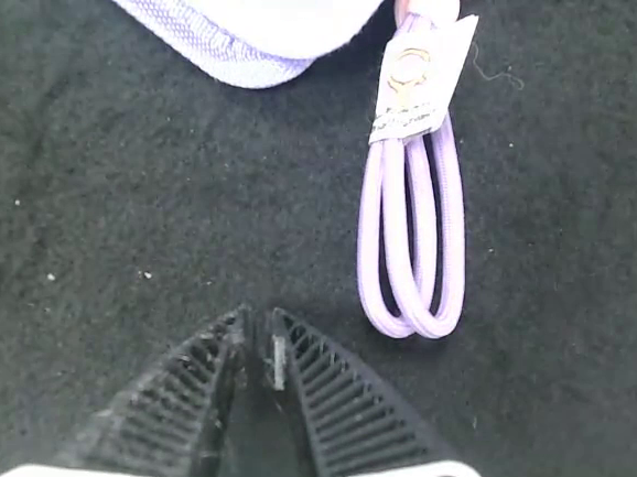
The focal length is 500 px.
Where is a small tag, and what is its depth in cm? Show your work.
Pixel: (423, 63)
Edge pixels: (382, 66), (454, 90)
Span in the image = sqrt((454 - 382)^2 + (90 - 66)^2) = 76 px
True span ≈ 2.2 cm
Depth = focal length * true span / span in the image = 500 * 2.2 / 76 = 14.5 cm
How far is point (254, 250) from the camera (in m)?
0.153
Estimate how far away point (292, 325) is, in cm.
12.8
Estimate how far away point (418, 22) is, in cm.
14.7
